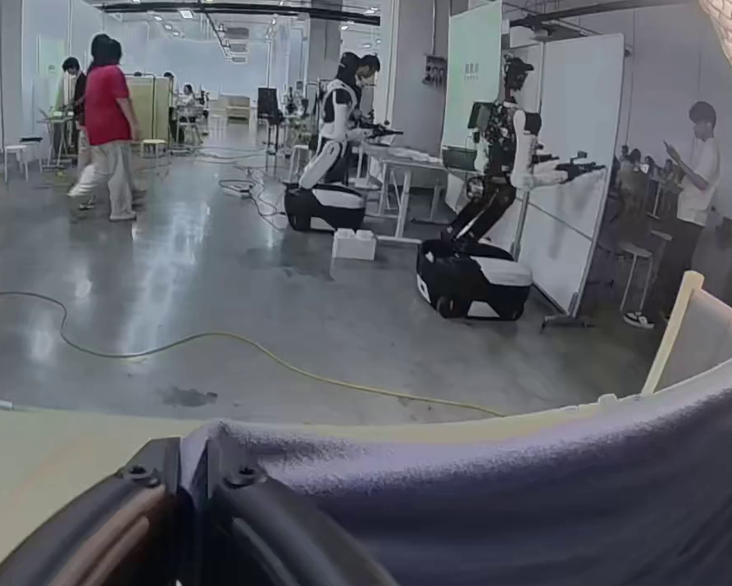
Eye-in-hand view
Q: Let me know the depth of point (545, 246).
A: 332 cm.
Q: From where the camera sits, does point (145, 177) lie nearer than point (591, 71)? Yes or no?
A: No.
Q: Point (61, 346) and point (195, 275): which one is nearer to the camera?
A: Point (61, 346).
